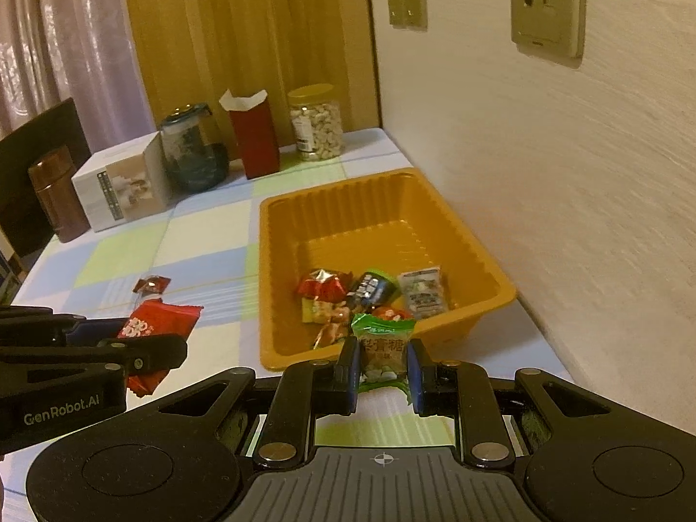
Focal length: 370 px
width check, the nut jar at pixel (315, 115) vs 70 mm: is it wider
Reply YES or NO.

YES.

